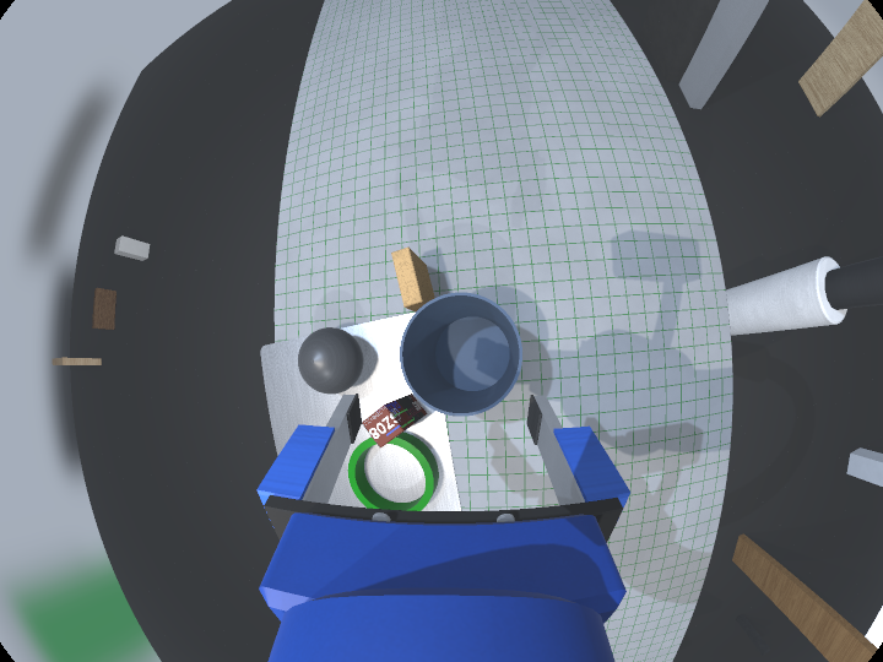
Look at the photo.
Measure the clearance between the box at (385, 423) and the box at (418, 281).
80 millimeters
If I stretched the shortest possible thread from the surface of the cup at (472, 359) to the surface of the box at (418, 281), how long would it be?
10 millimeters
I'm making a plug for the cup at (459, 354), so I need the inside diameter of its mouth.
87 millimeters
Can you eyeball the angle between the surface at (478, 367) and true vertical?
90 deg
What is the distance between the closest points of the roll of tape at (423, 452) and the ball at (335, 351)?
53 millimeters
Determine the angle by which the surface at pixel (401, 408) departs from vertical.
0 deg
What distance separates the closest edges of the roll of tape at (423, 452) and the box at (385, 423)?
5 millimeters
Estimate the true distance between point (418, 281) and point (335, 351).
98 millimeters
